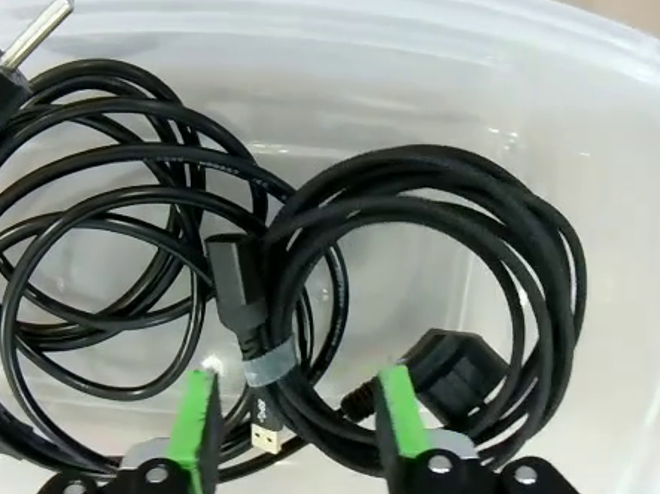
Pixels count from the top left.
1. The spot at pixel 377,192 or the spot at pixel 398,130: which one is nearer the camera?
That would be the spot at pixel 377,192.
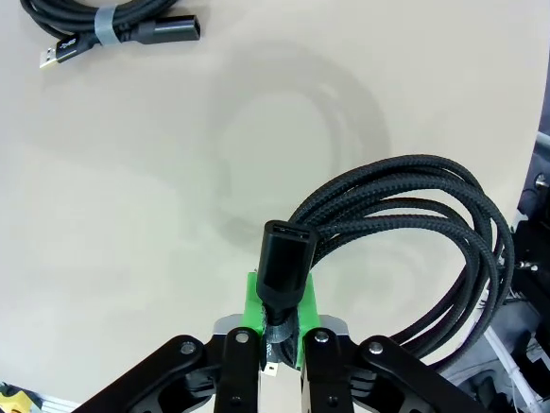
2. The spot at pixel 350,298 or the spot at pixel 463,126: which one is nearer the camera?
That would be the spot at pixel 463,126.
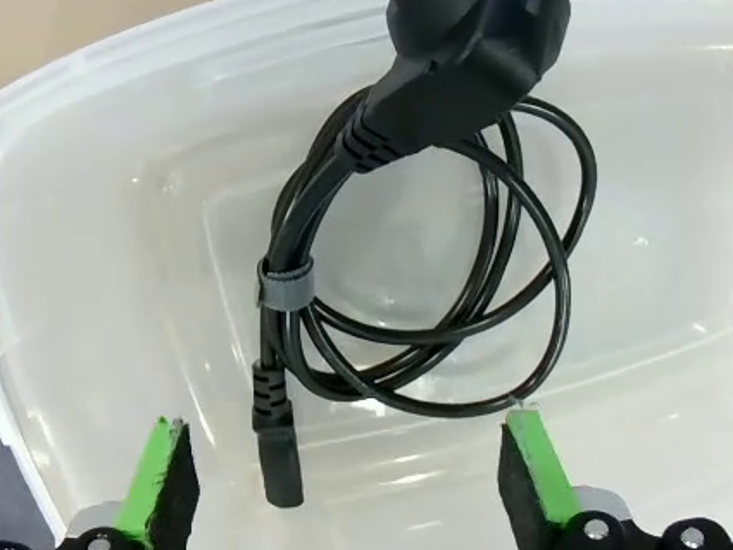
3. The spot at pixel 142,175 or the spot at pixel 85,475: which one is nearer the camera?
That would be the spot at pixel 85,475.
